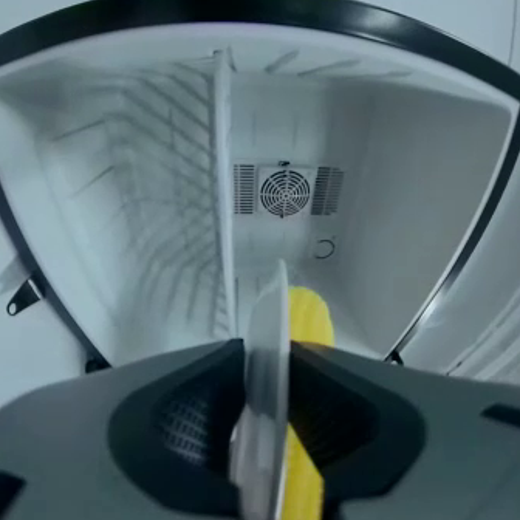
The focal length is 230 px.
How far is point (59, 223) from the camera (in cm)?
18.8
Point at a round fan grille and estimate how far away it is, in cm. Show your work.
Position in the image: (287, 192)
Endpoints: (267, 210), (302, 175)
Span in the image = sqrt((302 - 267)^2 + (210 - 175)^2) = 49 px
Real span: about 8.3 cm
Depth = focal length * real span / span in the image = 230 * 8.3 / 49 = 39.0 cm
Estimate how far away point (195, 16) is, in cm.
9.3
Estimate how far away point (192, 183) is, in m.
0.359
